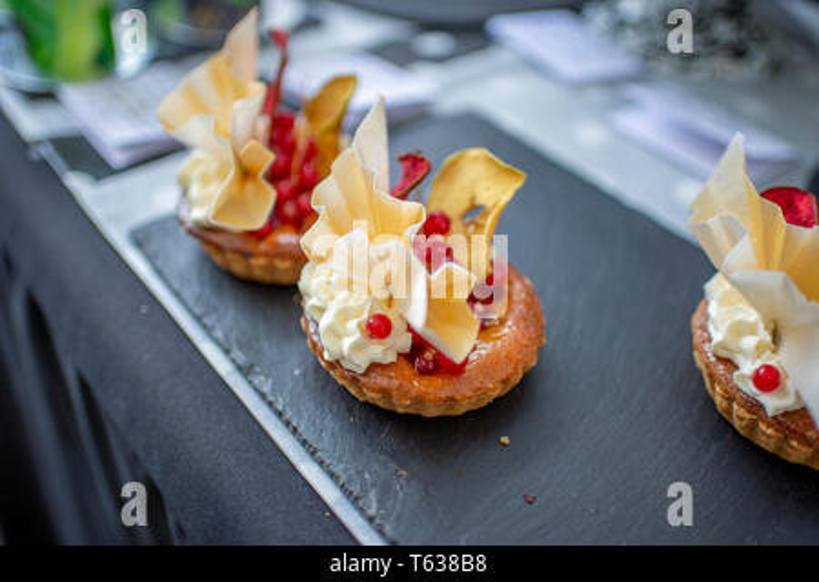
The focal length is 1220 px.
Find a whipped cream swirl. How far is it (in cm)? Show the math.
Pixel: (747, 344)
Endpoints: (710, 280), (783, 411)
Apparent span = √((783 - 710)² + (411 - 280)²) = 150 px
Actual span ≈ 4.9 cm
Depth = focal length · actual span / apparent span = 1220 · 4.9 / 150 = 39.9 cm
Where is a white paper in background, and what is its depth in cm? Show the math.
Pixel: (696, 131)
Endpoints: (617, 111), (790, 162)
Apparent span = √((790 - 617)² + (162 - 111)²) = 180 px
Actual span ≈ 8.4 cm
Depth = focal length · actual span / apparent span = 1220 · 8.4 / 180 = 56.9 cm
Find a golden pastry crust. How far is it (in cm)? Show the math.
Pixel: (452, 390)
Endpoints: (352, 393), (545, 337)
Apparent span = √((545 - 352)² + (393 - 337)²) = 201 px
Actual span ≈ 6.7 cm
Depth = focal length · actual span / apparent span = 1220 · 6.7 / 201 = 40.7 cm
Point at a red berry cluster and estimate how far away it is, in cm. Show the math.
Pixel: (290, 175)
Endpoints: (290, 111), (290, 224)
Apparent span = 224 - 111 = 113 px
Actual span ≈ 4.3 cm
Depth = focal length · actual span / apparent span = 1220 · 4.3 / 113 = 46.4 cm
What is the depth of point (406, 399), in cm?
40.2
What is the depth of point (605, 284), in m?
0.474
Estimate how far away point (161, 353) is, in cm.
44.1
